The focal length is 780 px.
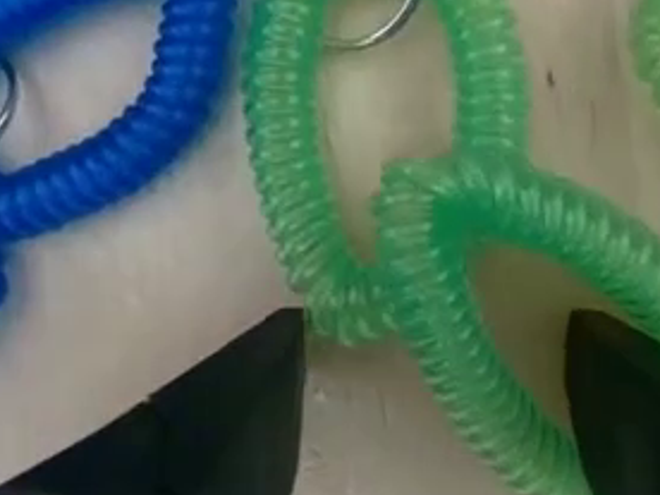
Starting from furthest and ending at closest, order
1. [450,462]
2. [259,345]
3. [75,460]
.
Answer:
[450,462] > [259,345] > [75,460]

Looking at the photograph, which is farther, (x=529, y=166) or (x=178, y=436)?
(x=529, y=166)

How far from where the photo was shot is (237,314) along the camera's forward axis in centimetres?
11.5

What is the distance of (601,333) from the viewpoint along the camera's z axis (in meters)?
0.10

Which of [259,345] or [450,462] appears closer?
[259,345]

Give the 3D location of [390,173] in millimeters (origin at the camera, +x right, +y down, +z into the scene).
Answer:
(8, -10, 100)

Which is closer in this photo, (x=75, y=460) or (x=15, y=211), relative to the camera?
(x=75, y=460)

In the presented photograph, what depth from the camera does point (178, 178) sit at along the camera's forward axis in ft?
0.37

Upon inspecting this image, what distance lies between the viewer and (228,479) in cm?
6.6

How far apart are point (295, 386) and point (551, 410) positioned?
1.46 inches

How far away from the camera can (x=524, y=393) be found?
0.10 metres

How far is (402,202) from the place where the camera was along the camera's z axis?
0.10 metres

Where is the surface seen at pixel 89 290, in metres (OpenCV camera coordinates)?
(-0.036, 0.006, 0.116)

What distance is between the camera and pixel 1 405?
11.8cm

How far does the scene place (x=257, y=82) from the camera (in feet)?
0.34

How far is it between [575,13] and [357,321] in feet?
0.17

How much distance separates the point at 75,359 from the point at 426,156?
60mm

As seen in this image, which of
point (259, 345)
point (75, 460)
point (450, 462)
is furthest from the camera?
point (450, 462)

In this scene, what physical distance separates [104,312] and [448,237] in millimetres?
53

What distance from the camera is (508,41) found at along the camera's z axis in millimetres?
99

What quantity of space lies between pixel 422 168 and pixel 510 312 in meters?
0.03

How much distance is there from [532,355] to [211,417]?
2.08 inches

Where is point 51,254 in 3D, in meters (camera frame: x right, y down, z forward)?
(-0.041, 0.001, 0.116)
